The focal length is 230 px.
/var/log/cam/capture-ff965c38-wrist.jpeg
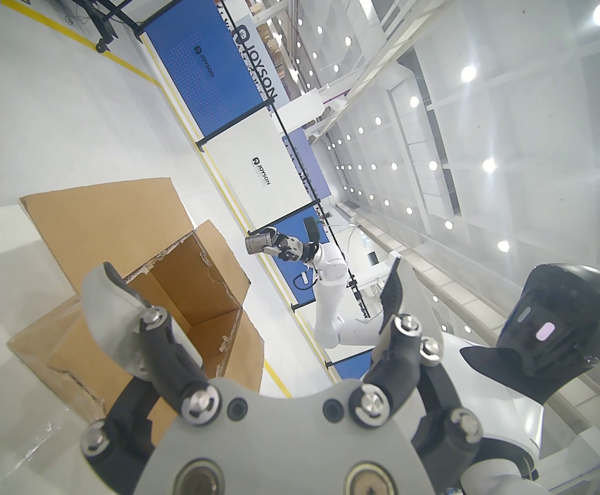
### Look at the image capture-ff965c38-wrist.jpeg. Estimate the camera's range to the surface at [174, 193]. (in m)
approximately 0.46m

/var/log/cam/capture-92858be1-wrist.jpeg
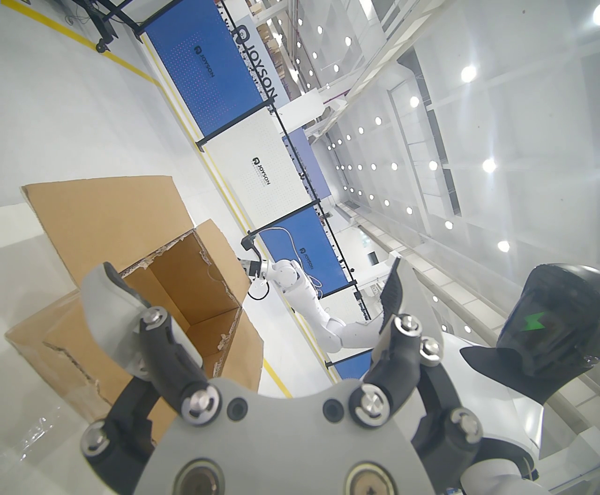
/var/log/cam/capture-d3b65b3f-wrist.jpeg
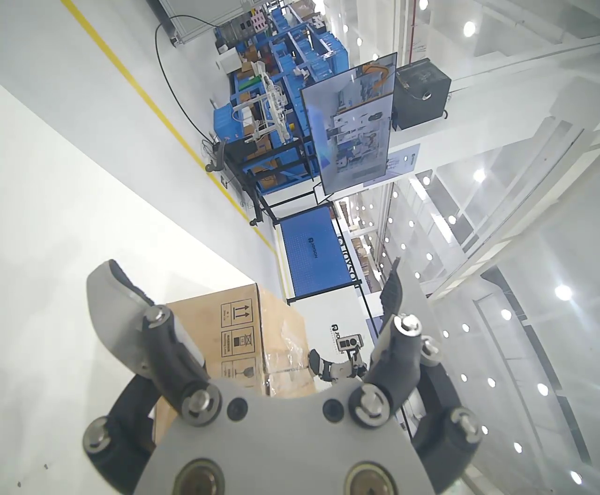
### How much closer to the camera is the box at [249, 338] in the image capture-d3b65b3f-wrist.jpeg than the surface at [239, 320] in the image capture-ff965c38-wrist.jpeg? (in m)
0.24m

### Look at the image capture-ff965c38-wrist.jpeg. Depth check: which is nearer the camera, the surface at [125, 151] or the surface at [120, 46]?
the surface at [125, 151]

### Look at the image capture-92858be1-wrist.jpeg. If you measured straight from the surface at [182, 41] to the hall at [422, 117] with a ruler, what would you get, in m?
approximately 4.71m

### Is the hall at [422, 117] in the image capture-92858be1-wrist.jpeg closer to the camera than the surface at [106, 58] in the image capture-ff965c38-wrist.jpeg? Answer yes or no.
no

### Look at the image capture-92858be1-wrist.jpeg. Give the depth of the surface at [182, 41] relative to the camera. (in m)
approximately 2.59m

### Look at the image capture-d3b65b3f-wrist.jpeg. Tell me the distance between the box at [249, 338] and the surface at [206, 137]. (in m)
approximately 2.60m

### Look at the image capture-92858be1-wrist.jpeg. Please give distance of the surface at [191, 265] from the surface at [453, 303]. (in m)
approximately 6.27m

